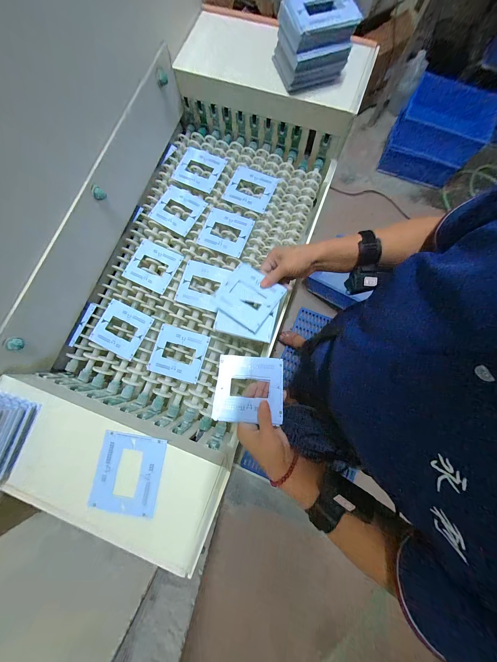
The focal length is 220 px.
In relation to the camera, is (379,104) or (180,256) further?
(379,104)

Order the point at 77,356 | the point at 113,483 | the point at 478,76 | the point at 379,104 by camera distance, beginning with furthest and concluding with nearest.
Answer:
the point at 379,104 → the point at 478,76 → the point at 77,356 → the point at 113,483

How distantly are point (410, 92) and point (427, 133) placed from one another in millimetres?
672

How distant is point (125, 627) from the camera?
1.397 ft

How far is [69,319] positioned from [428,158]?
7.196 ft

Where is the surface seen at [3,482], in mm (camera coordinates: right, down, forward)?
(-375, 232, 336)

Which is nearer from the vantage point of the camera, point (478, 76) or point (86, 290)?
point (86, 290)

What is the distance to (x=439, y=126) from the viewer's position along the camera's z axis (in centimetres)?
133.5

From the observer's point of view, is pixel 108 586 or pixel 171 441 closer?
pixel 171 441

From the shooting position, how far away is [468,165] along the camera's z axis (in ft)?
4.984

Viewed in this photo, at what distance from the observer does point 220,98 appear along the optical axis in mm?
518

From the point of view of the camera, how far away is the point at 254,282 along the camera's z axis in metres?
0.420

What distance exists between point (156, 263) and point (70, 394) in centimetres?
31.4

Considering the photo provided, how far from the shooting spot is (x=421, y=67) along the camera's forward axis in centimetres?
157.9

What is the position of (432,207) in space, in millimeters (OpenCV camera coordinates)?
(1394, -936, 1661)

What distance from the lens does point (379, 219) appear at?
72.62 inches

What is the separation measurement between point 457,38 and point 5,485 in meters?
3.006

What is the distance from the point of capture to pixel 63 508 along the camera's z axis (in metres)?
0.323

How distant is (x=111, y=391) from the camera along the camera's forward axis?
1.515 ft

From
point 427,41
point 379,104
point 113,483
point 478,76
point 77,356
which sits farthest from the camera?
point 379,104

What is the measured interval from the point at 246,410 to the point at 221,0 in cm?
230.5

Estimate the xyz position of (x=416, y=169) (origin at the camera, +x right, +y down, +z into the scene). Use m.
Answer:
(1.174, -1.127, 1.530)

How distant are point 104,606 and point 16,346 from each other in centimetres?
54.7
